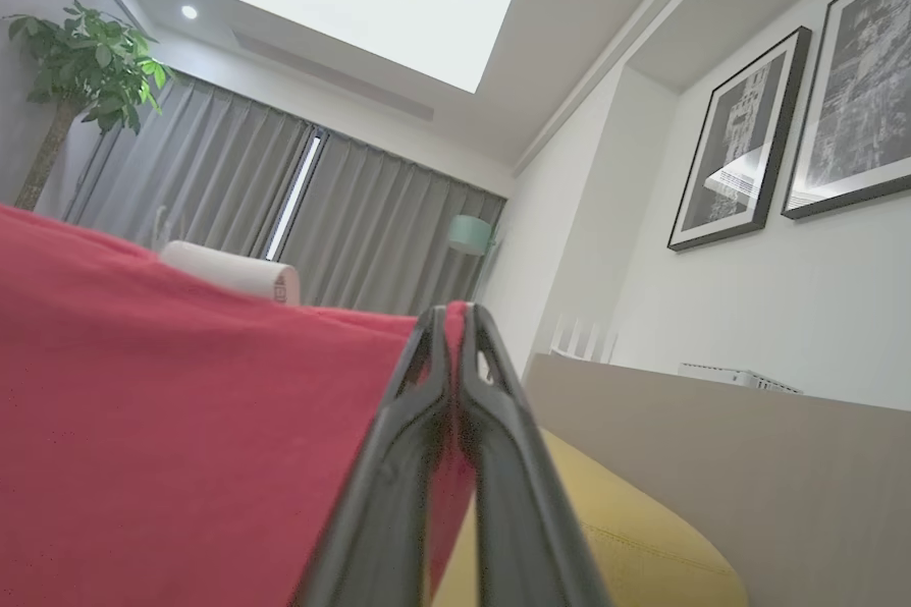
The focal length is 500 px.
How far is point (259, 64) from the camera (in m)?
3.777
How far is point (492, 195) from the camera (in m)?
3.948
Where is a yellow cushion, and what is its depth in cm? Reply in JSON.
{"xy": [659, 562], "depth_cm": 57.0}
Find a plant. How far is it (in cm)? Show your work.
Location: (98, 68)
Edge pixels: (63, 109), (103, 17)
Size in pixels = sqrt((103 - 63)^2 + (109 - 17)^2) = 100 px
Actual size: about 60.2 cm
Depth = focal length * actual size / size in pixels = 500 * 60.2 / 100 = 301.0 cm
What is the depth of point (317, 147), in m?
3.836
